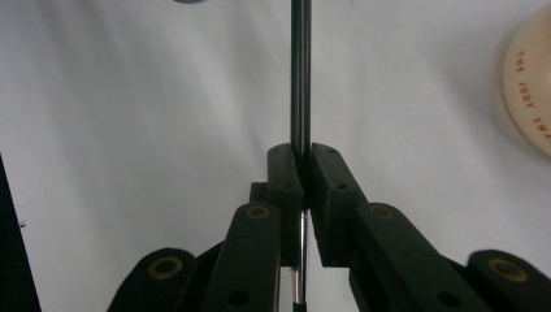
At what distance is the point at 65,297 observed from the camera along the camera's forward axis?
0.151 meters

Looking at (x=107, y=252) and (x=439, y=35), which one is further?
(x=439, y=35)

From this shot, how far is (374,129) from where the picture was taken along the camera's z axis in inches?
6.52

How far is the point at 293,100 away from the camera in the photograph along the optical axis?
92 mm

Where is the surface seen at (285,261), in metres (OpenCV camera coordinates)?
(0.003, 0.029, 0.077)

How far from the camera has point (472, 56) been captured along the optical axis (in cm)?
17.3

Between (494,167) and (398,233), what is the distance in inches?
5.63

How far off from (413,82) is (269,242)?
152 millimetres

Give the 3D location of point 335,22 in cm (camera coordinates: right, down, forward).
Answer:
(3.8, -8.2, 17.4)

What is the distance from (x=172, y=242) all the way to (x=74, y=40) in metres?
0.133

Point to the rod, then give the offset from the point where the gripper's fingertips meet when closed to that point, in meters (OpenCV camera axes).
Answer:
[299, 72], offset (-0.001, -0.033, -0.023)

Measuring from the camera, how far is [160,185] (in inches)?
6.26

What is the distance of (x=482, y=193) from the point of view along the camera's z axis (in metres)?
0.162

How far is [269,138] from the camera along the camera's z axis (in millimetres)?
164

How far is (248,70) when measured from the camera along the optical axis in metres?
0.169

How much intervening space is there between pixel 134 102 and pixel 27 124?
0.202 ft
